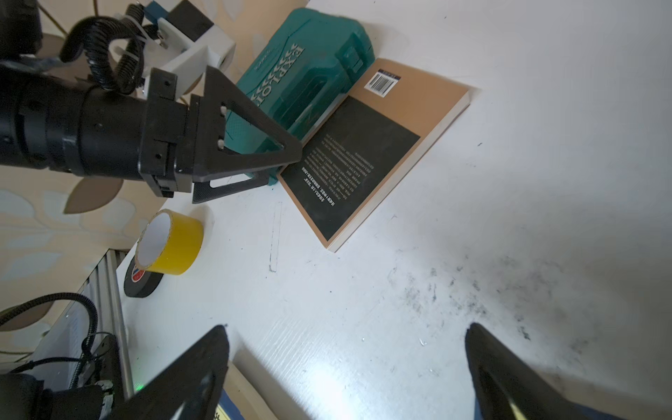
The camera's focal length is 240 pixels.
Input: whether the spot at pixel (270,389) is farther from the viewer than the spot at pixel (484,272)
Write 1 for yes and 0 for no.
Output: 1
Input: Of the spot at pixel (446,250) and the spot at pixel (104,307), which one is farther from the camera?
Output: The spot at pixel (104,307).
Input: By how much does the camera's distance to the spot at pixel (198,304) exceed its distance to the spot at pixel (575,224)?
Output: Approx. 159 mm.
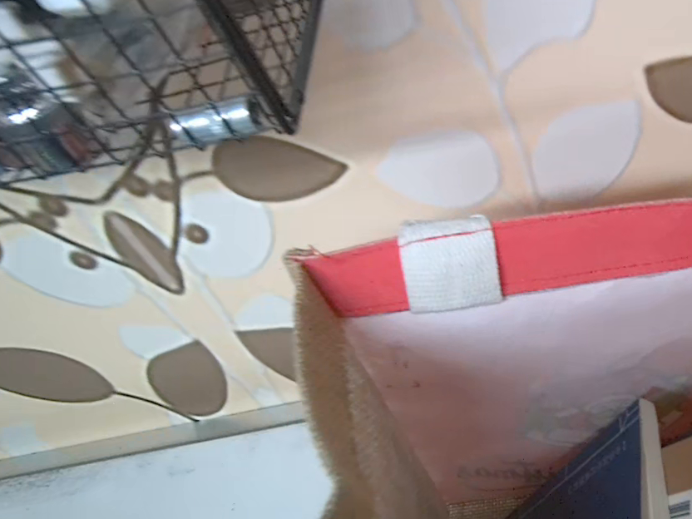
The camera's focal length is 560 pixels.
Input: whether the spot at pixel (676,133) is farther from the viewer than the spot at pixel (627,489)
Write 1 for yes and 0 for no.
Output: 1
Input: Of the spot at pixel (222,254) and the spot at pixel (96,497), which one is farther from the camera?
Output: The spot at pixel (96,497).
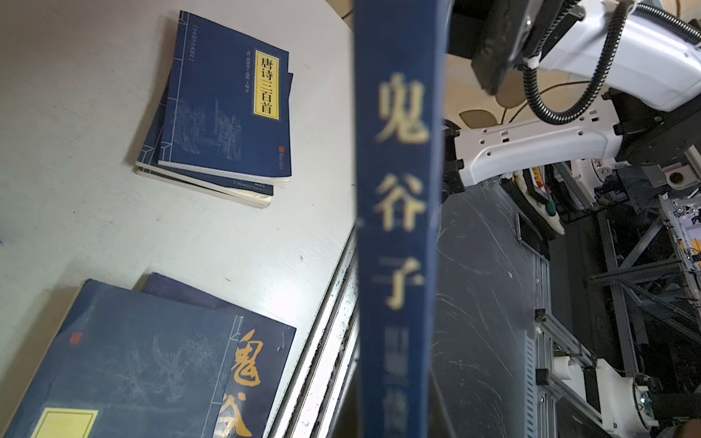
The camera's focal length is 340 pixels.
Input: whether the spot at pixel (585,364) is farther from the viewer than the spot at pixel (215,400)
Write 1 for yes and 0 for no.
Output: 1
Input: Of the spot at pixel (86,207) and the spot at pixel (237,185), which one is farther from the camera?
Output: The spot at pixel (237,185).
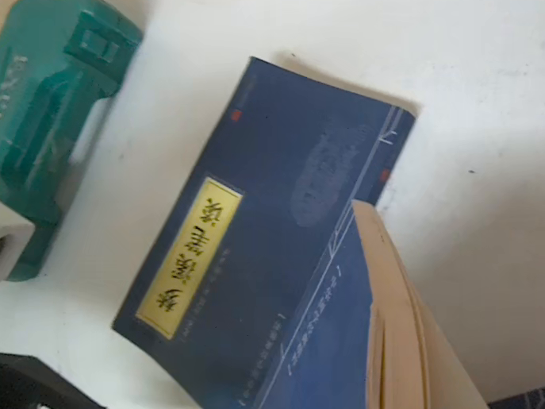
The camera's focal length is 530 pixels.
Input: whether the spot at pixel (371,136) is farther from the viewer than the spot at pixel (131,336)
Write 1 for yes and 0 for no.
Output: 0
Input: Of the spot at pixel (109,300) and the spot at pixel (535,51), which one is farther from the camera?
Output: The spot at pixel (109,300).
